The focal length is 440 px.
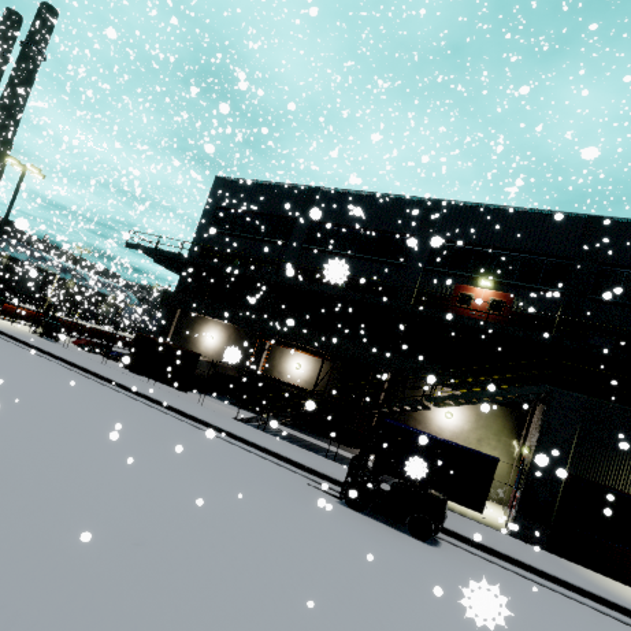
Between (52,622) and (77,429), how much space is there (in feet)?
23.0

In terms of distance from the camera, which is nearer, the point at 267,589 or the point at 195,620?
the point at 195,620

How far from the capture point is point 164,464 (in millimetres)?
9593

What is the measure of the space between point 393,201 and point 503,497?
17.4 m

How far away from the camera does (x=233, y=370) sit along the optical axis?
27.9 metres

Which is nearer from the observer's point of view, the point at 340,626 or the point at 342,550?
the point at 340,626

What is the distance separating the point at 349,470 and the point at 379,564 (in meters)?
3.58

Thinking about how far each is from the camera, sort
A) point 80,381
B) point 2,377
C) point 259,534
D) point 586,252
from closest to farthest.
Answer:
1. point 259,534
2. point 2,377
3. point 80,381
4. point 586,252

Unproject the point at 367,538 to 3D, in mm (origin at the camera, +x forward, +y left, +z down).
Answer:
(9492, -1111, 4929)

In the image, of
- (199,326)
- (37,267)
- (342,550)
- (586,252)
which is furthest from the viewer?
(37,267)

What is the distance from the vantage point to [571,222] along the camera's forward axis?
24.0 meters

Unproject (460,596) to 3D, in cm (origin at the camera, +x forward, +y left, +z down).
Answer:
(808, -265, 521)

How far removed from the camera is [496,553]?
1145 cm

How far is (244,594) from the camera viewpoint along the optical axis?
5398mm

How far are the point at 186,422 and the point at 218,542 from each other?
360 inches

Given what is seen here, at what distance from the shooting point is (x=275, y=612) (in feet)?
17.2

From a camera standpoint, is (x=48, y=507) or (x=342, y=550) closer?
(x=48, y=507)

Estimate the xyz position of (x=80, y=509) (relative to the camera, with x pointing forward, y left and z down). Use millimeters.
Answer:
(6023, 3472, 2873)

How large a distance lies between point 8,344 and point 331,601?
64.6 feet

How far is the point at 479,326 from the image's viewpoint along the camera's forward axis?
68.9ft

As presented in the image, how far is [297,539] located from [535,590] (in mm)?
5737

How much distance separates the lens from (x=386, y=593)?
7026 mm

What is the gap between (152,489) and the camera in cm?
781
